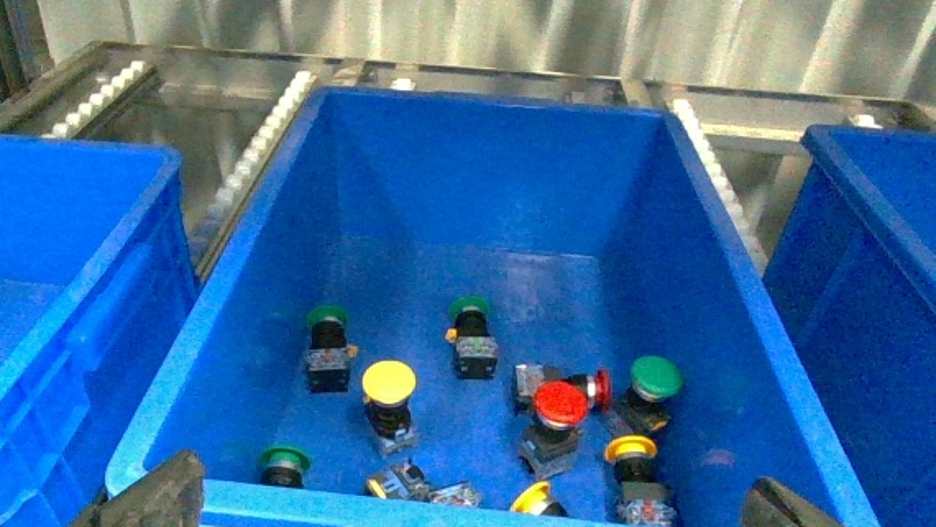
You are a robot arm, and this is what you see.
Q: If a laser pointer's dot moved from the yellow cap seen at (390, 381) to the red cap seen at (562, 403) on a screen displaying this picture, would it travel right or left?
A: right
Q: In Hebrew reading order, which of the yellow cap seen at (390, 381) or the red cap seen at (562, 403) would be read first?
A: the red cap
